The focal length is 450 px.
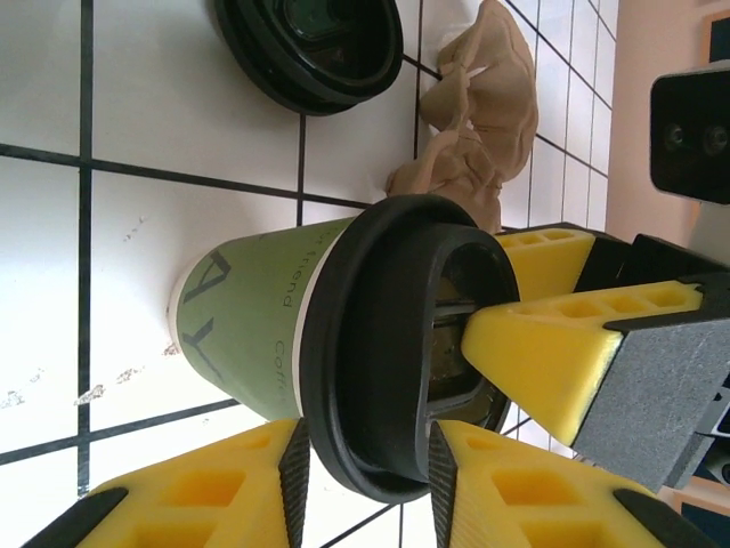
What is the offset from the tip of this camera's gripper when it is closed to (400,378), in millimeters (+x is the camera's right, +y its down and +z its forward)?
(7, -11, 7)

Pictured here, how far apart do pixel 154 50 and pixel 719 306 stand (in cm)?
20.7

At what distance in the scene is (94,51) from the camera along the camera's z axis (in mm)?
159

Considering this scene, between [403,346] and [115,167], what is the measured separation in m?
0.133

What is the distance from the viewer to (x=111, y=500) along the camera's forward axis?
0.062 metres

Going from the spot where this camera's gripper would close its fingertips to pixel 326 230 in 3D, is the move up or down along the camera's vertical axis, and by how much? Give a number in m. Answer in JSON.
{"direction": "up", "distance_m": 0.048}

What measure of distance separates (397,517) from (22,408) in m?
0.250

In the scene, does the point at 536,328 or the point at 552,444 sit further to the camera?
the point at 552,444

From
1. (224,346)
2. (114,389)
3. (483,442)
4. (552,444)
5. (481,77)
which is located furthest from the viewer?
(552,444)

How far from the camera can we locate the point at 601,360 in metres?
0.111

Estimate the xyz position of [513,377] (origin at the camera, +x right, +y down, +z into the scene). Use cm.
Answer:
(4.2, 2.8, 12.6)

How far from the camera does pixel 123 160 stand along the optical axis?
0.168m

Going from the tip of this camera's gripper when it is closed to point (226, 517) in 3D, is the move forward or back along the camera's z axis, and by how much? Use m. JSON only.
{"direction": "back", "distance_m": 0.035}

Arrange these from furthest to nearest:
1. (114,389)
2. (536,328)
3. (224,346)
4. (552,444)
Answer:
(552,444), (114,389), (224,346), (536,328)

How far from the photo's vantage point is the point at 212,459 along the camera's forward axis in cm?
7.3

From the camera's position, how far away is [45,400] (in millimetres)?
154

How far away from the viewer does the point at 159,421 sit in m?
0.184

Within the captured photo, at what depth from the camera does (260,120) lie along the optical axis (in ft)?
0.698

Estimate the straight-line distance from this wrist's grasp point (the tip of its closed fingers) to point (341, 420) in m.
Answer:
0.018

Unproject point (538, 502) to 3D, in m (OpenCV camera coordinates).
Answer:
(0.028, 0.036, 0.072)

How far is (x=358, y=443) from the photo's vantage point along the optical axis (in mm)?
112

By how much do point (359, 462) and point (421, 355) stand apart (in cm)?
3.6

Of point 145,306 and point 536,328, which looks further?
point 145,306

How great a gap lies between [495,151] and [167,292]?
0.249 m

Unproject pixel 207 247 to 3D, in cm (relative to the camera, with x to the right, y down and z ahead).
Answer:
(-6.8, -1.3, 19.6)
